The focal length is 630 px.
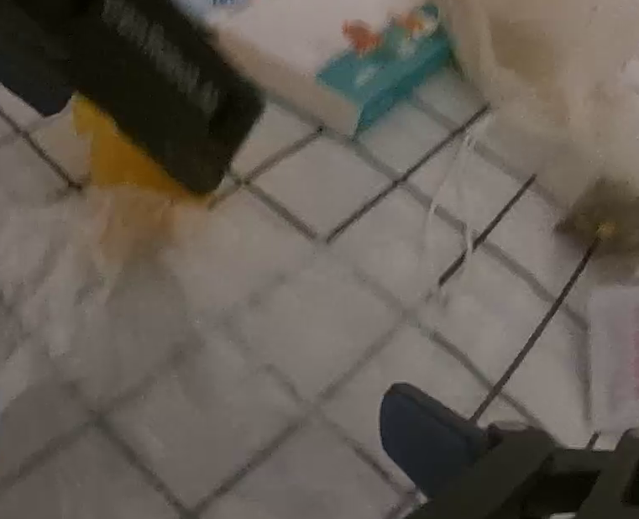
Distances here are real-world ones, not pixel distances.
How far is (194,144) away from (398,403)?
0.220ft

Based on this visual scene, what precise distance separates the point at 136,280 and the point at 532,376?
137mm

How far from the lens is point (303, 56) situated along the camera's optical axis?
249mm

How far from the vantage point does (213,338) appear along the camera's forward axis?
189mm

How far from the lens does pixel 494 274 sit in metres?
0.226

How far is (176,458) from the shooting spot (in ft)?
0.541

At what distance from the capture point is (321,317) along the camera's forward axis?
201 mm

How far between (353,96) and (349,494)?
0.482 feet

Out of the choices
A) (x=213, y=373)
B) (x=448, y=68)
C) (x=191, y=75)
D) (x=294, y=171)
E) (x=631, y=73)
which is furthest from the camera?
(x=631, y=73)

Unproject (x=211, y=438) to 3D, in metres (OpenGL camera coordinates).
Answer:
(-0.029, -0.051, -0.170)

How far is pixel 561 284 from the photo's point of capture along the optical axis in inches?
9.06

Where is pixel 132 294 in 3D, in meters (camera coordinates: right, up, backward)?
(-0.059, -0.011, -0.193)

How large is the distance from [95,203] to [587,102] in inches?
7.51

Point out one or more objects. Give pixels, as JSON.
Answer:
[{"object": "yellow toy", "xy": [121, 165]}]

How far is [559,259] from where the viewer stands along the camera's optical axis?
237 millimetres

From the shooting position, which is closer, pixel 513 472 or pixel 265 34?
pixel 513 472

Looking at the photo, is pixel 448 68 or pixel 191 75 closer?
pixel 191 75

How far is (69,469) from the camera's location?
15.6 centimetres
